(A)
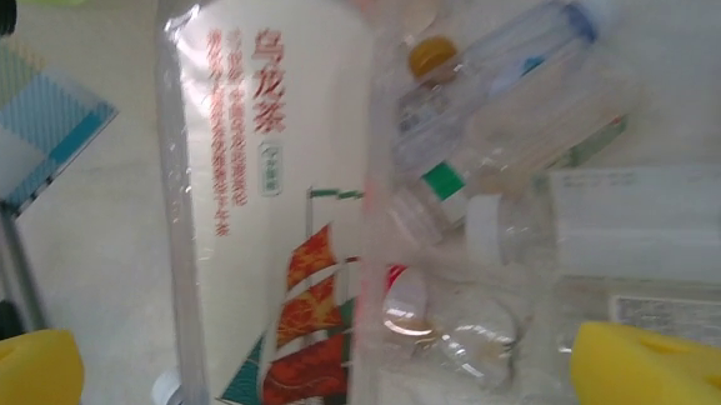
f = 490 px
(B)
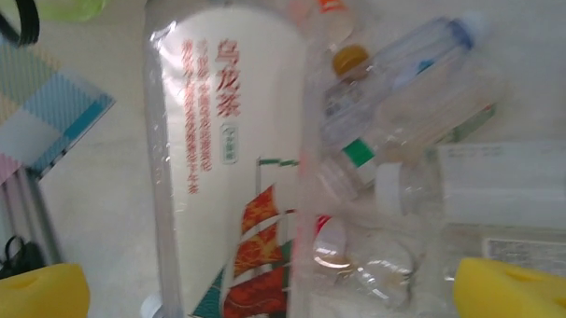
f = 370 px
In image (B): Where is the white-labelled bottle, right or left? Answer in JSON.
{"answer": "right"}
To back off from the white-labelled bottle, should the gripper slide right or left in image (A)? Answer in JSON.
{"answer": "left"}
